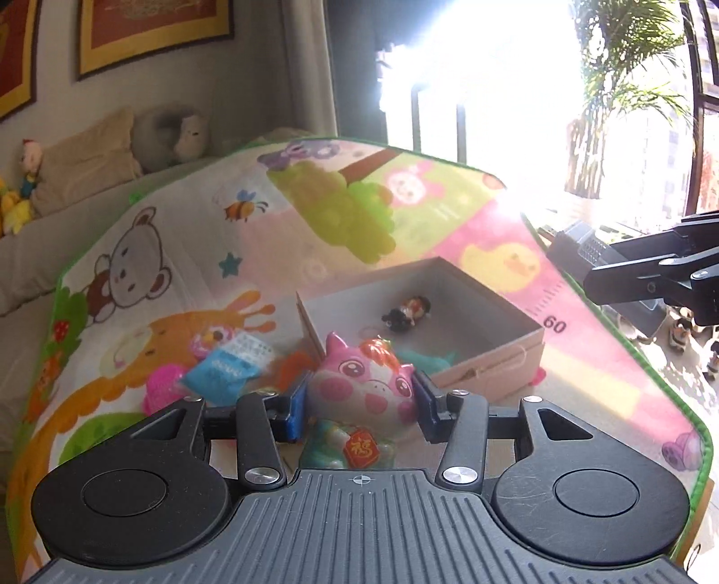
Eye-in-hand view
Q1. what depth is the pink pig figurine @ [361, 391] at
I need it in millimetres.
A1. around 122 millimetres

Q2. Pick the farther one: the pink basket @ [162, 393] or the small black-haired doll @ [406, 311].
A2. the small black-haired doll

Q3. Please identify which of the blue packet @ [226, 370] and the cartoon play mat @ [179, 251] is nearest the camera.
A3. the blue packet

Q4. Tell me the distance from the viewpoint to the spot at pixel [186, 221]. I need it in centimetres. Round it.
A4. around 59 centimetres

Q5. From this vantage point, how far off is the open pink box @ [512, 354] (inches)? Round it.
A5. around 11 inches

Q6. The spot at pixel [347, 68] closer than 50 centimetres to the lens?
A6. no

